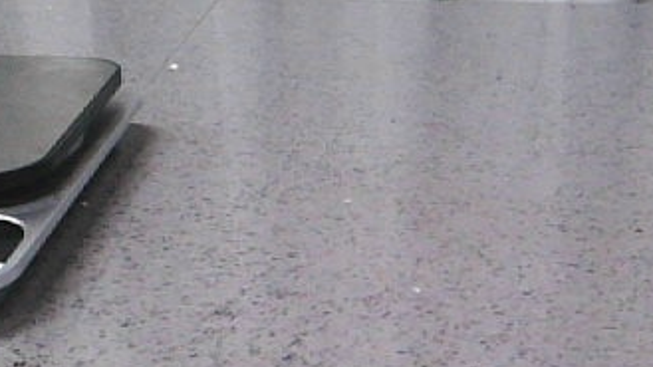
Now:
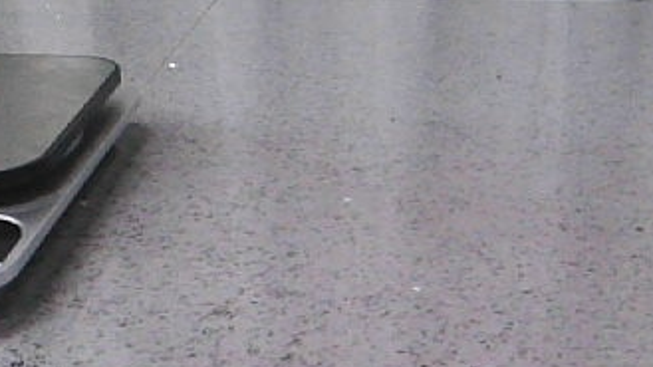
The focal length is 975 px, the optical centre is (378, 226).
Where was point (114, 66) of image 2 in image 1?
[115, 67]
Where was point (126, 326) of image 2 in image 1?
[127, 326]
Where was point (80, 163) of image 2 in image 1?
[82, 164]
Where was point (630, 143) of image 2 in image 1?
[629, 145]
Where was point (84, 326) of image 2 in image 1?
[86, 326]
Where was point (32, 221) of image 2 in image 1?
[35, 221]
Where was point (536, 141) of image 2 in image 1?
[536, 142]
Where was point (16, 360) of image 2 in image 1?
[19, 359]
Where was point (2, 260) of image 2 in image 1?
[6, 261]
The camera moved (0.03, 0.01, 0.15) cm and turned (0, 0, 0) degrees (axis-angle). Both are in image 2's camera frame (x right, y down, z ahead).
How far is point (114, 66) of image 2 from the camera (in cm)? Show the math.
Match in image 1: (115, 67)
Lens distortion: small
With the camera's turn undone = (115, 67) rotated by (0, 0, 0) degrees = (115, 67)
Disparity in x = 115 - 114 = 1 px, too small to triangulate
Depth by eye ≈ 44.4 cm
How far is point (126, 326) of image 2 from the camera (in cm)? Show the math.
Match in image 1: (127, 326)
Lens distortion: small
With the camera's turn undone = (127, 326) rotated by (0, 0, 0) degrees = (127, 326)
Disparity in x = 127 - 126 = 1 px, too small to triangulate
Depth by eye ≈ 31.5 cm
